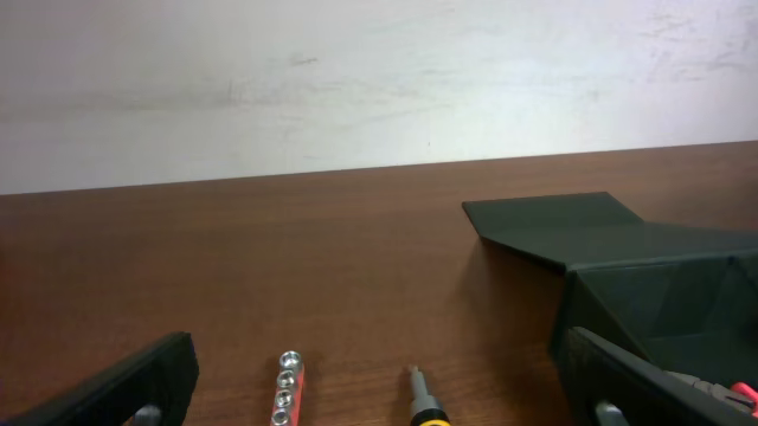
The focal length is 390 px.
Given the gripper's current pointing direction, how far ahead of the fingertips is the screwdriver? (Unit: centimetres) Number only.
9.5
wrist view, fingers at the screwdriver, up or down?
down
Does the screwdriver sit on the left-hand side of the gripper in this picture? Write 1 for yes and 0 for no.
0
